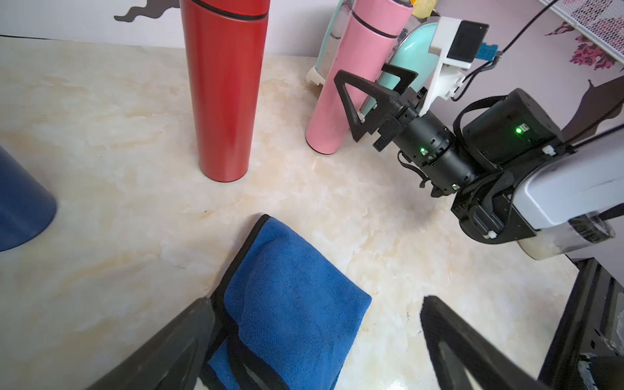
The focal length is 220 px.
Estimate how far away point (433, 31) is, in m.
0.37
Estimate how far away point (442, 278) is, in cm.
33.2
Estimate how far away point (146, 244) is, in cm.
22.7
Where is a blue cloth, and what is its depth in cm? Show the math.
Location: (295, 306)
Endpoints: (240, 264), (346, 356)
Apparent size = √((346 - 240)² + (356 - 264)²) = 140 px
Real size ≈ 13.5 cm
Depth = focal length · real size / apparent size = 220 · 13.5 / 140 = 21.2 cm
